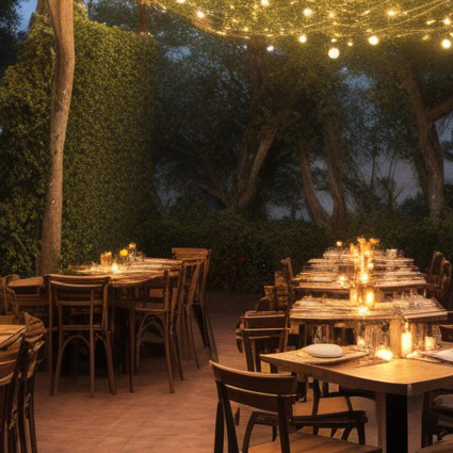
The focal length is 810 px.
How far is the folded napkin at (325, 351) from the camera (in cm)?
372.7
